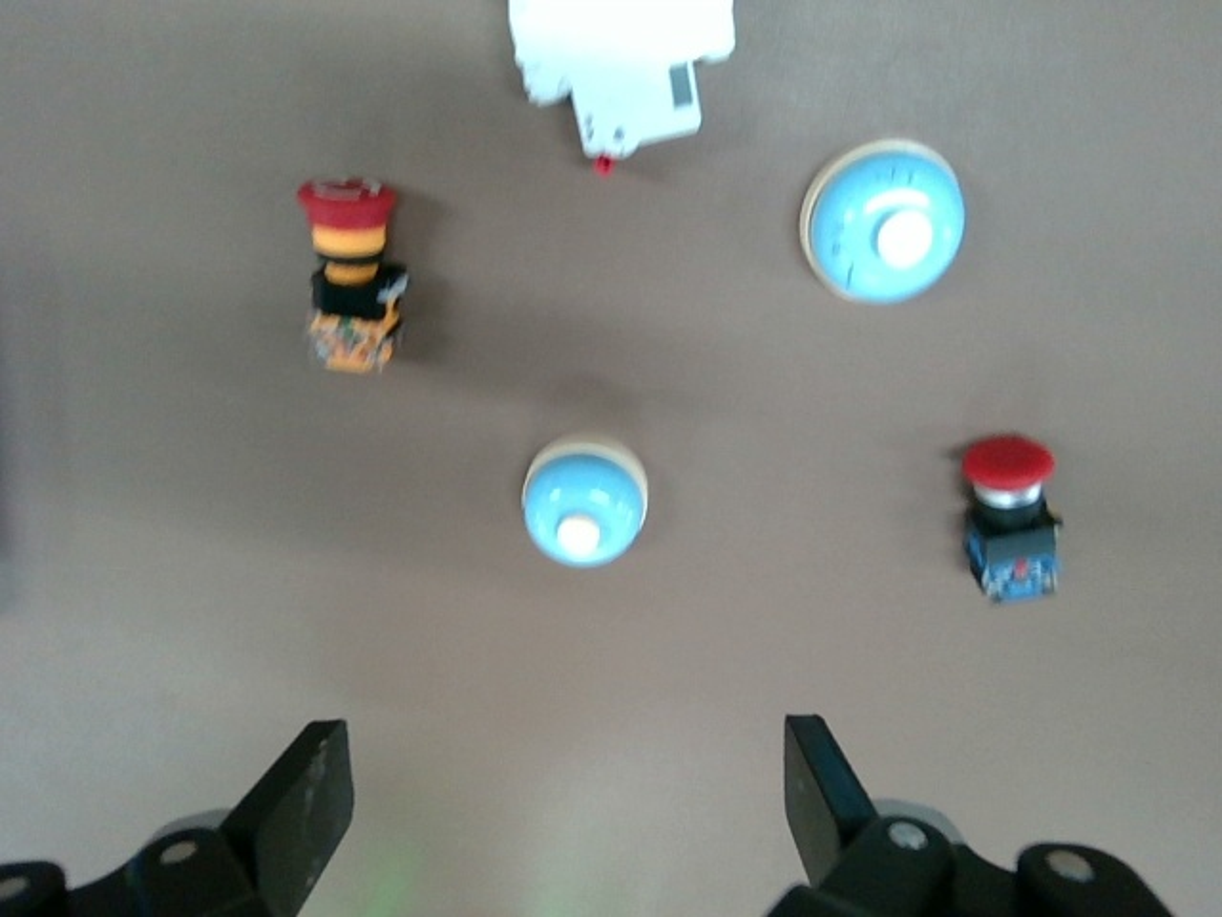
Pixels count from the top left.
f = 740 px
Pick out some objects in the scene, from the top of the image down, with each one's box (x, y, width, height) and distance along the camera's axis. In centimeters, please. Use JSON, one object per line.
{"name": "white plastic device", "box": [508, 0, 227, 159], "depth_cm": 26.3}
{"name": "blue round push light", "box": [800, 139, 166, 165], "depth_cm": 28.5}
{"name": "red mushroom push button", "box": [298, 178, 111, 195], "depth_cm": 32.1}
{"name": "red mushroom push button", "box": [962, 436, 98, 166], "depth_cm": 34.8}
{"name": "blue round push light", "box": [523, 437, 124, 130], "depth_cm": 35.0}

